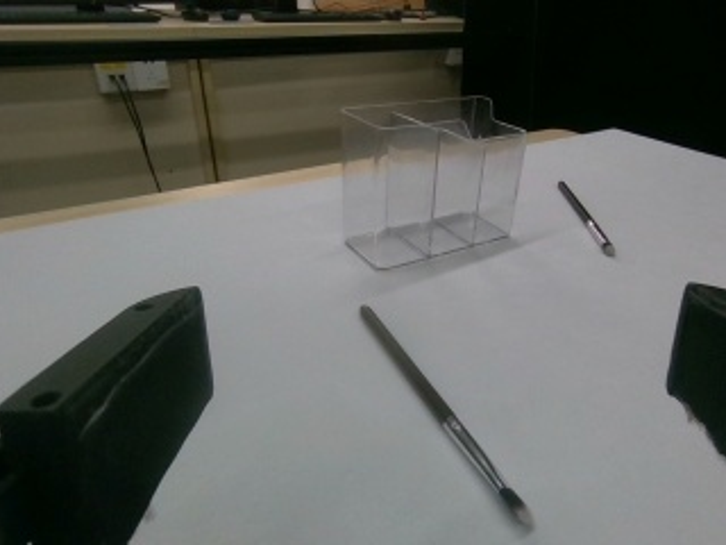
Prompt: What's the 3D distance the surface at (339, 325) to the surface at (252, 253)?
Response: Between the surface at (339, 325) and the surface at (252, 253), the distance is 0.114 m.

Prompt: Does the surface at (293, 450) lie beyond 0.1 m of the camera?
Response: Yes.

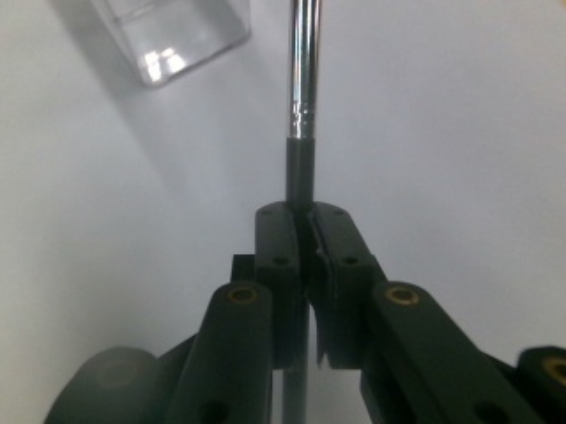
Prompt: What's the 3D distance the surface at (211, 320) to the surface at (464, 138)?
Response: Between the surface at (211, 320) and the surface at (464, 138), the distance is 0.151 m.

Prompt: Does the surface at (522, 145) lie beyond 0.072 m of the camera?
Response: Yes.

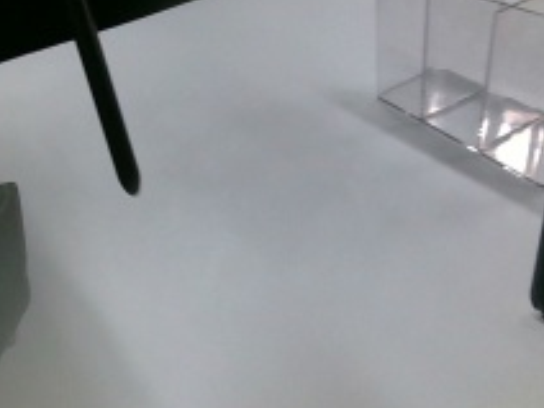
Prompt: What's the 3D distance the surface at (542, 121) to the surface at (442, 263)?
Response: Between the surface at (542, 121) and the surface at (442, 263), the distance is 0.080 m.

Prompt: Does the surface at (542, 121) lie beyond 0.1 m of the camera?
Response: Yes.

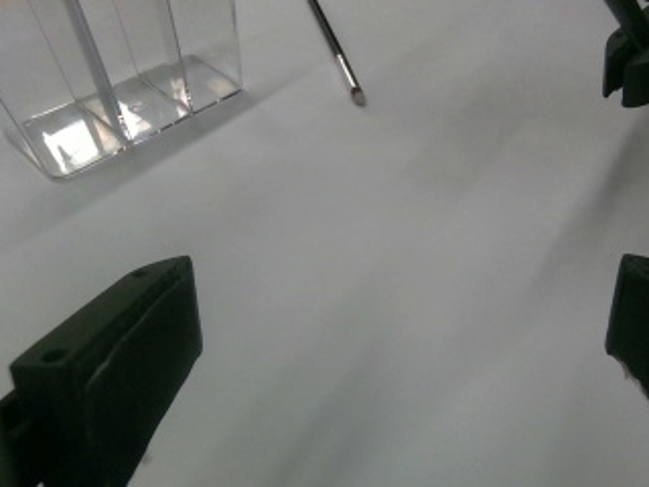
Prompt: What's the 3D distance the surface at (408, 100) to the surface at (605, 23)?
Response: Between the surface at (408, 100) and the surface at (605, 23), the distance is 0.246 m.

Prompt: Does the surface at (408, 100) lie beyond 0.2 m of the camera?
Response: Yes.

